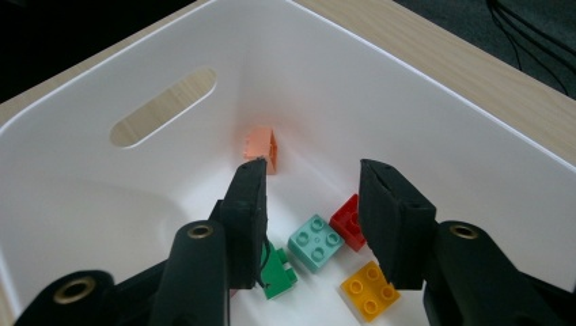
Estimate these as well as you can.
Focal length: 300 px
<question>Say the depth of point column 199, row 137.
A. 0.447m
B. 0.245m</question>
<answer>B</answer>
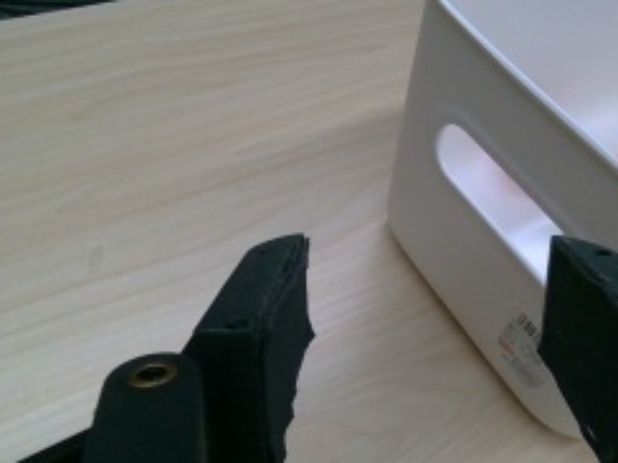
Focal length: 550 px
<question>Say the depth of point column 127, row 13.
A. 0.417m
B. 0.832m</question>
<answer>A</answer>
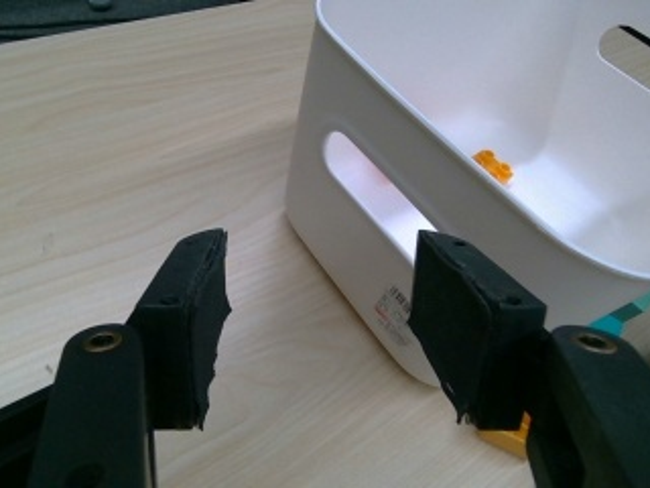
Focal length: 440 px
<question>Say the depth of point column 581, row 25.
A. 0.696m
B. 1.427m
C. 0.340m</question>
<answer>C</answer>
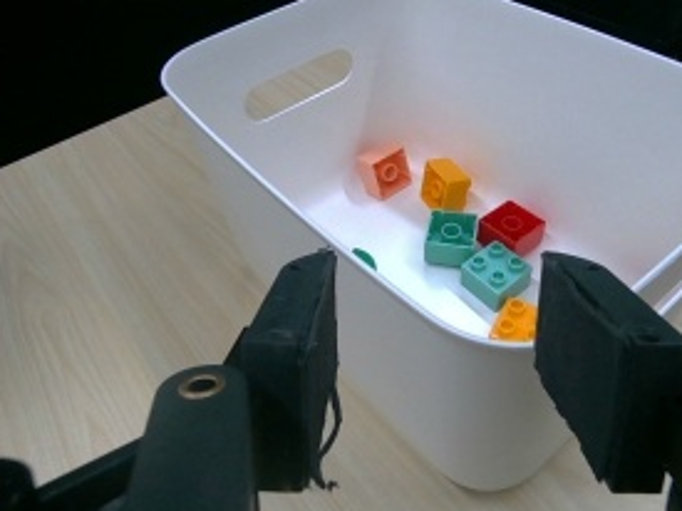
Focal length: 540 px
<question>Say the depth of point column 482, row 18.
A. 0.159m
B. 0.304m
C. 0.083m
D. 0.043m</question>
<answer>B</answer>
